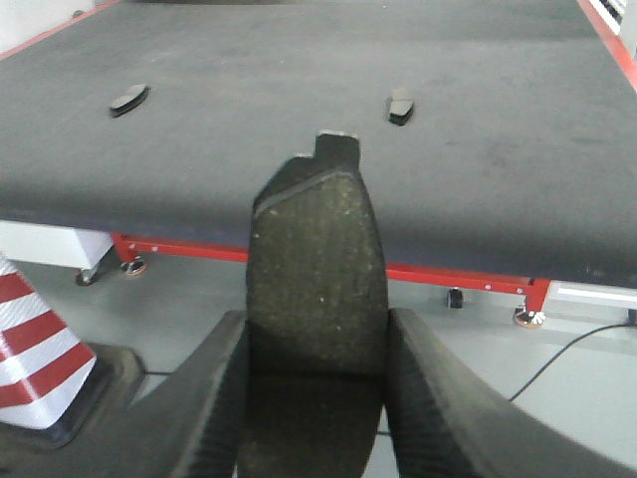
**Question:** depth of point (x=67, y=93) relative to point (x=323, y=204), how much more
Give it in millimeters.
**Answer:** 711 millimetres.

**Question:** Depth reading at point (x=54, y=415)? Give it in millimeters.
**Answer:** 1167 millimetres.

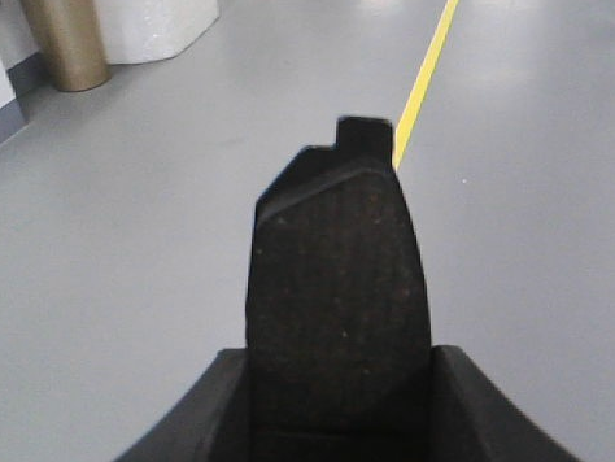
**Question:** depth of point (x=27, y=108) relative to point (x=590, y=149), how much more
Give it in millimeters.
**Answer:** 659 millimetres.

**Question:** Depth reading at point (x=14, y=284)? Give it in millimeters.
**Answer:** 1797 millimetres.

